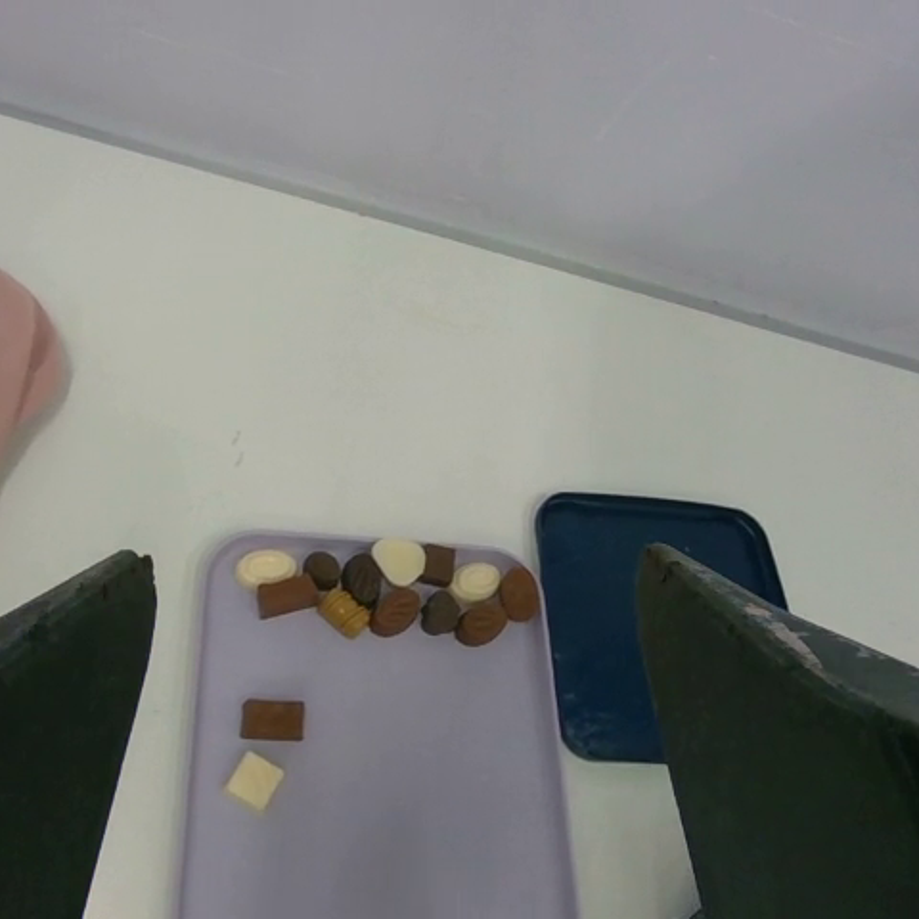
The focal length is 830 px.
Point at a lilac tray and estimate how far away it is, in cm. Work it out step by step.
Position in the image: (410, 828)
Opposite edges: (196, 725), (556, 725)
Span in the image = 556 - 196 = 360 px
True span ≈ 21.8 cm
Distance = focal length * true span / span in the image = 830 * 21.8 / 360 = 50.3 cm
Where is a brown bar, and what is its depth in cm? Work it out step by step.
Position in the image: (274, 718)
Opposite edges: (242, 719), (303, 719)
Span in the image = 303 - 242 = 61 px
True span ≈ 3.4 cm
Distance = focal length * true span / span in the image = 830 * 3.4 / 61 = 46.3 cm
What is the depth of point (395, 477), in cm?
57.7
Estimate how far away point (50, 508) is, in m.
0.506
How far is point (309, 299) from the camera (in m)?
0.635
